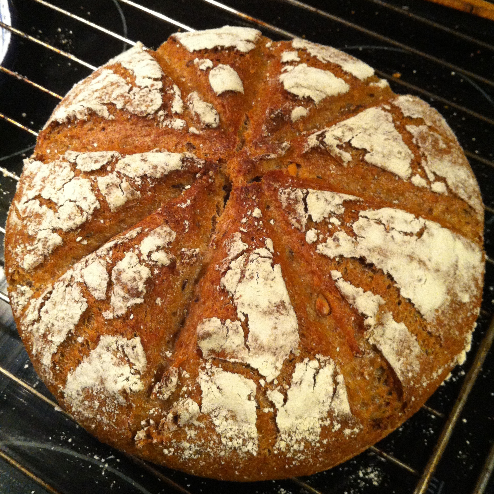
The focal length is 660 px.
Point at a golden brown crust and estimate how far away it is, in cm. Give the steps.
Location: (244, 256)
Edge pixels: (5, 242), (482, 270)
Size in pixels = √((482 − 5)² + (270 − 242)²) = 478 px
Real size ≈ 24.5 cm
Distance = focal length × real size ÷ size in pixels = 660 × 24.5 ÷ 478 = 33.8 cm
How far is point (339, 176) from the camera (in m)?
0.353
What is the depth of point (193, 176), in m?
0.353
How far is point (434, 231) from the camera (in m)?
0.342
